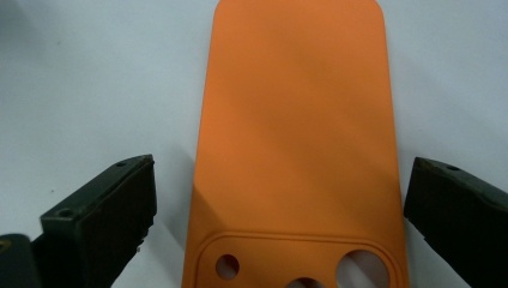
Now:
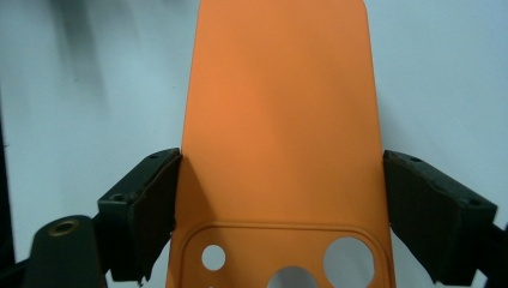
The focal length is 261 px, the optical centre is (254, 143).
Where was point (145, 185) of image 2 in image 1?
on the gripper
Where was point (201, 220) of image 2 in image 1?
moved
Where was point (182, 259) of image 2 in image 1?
on the gripper
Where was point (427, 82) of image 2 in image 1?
[477, 44]
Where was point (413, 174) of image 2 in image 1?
on the gripper
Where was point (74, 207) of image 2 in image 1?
out of view
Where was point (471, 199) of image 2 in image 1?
on the gripper
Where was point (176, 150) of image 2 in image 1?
on the gripper
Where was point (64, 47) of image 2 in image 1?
out of view
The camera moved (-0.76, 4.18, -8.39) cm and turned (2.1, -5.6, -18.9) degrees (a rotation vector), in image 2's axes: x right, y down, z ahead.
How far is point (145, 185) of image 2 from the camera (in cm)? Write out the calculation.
Same point in image 1: it moves with the camera, so can't triangulate
Estimated depth ≈ 6.5 cm
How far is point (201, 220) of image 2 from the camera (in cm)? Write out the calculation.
Same point in image 1: it moved, so can't triangulate
Estimated depth ≈ 7.8 cm
